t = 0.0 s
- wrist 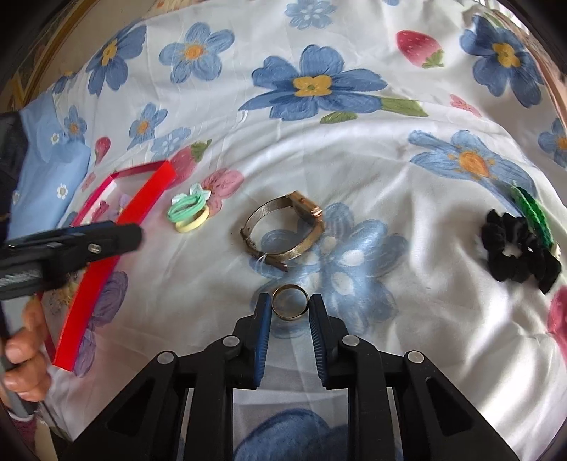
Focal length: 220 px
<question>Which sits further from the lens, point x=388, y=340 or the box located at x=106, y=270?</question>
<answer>the box located at x=106, y=270</answer>
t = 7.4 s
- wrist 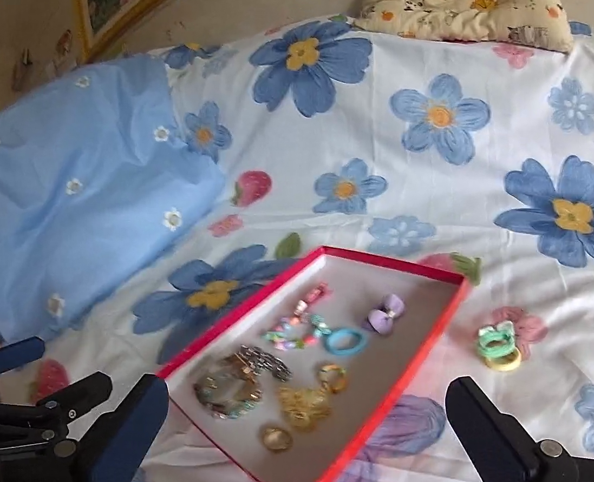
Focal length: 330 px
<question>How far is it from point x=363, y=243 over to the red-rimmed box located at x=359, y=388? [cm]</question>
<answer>30.0 cm</answer>
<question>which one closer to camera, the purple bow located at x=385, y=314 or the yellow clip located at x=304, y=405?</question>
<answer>the yellow clip</answer>
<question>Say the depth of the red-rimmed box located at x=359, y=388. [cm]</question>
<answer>26.9 cm</answer>
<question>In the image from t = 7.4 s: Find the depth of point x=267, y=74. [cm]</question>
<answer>66.4 cm</answer>
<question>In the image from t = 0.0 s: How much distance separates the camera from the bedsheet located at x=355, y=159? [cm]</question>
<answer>18.8 cm</answer>
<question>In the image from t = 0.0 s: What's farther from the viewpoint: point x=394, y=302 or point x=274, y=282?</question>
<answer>point x=274, y=282</answer>
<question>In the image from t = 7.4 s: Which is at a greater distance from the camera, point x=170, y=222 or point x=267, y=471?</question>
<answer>point x=170, y=222</answer>
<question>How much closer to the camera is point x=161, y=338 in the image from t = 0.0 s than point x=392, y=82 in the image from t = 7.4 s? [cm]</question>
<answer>42.3 cm</answer>
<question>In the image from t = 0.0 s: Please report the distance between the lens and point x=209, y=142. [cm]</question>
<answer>30.9 cm</answer>
